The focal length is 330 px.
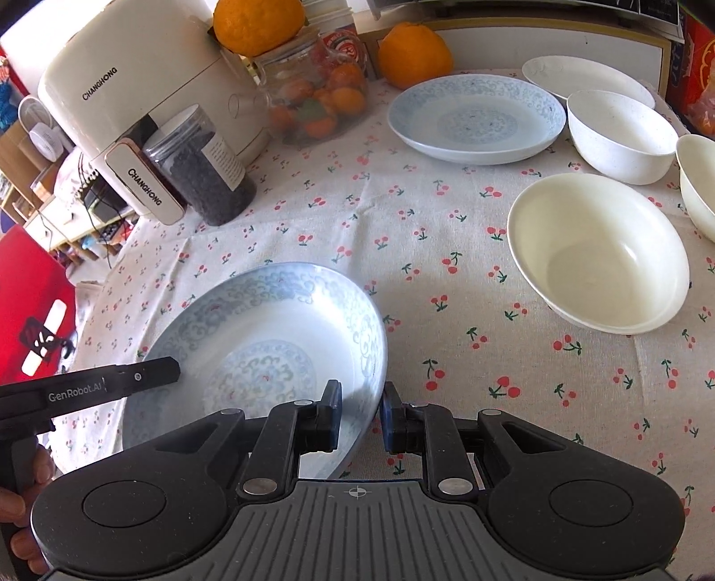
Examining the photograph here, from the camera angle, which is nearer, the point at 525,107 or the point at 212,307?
the point at 212,307

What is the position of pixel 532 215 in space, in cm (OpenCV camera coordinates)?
(10.3, -5.5, 17.5)

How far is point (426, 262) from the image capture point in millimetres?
220

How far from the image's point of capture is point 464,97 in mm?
309

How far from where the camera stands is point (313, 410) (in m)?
0.098

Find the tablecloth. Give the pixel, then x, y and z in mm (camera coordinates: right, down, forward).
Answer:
(402, 250), at (31, -40, 231)

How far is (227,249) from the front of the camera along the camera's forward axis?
297mm

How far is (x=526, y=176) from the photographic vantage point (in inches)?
9.19

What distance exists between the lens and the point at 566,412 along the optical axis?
144 millimetres

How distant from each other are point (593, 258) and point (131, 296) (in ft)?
1.467

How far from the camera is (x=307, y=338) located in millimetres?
177

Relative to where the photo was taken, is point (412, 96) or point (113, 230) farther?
point (113, 230)

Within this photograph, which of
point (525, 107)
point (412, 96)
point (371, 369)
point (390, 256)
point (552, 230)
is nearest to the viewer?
point (371, 369)

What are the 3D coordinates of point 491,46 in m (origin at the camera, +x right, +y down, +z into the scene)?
(0.187, -0.368, 0.335)

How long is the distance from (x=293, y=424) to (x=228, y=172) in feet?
0.946

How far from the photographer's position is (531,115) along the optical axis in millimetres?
267

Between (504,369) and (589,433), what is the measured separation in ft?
0.201
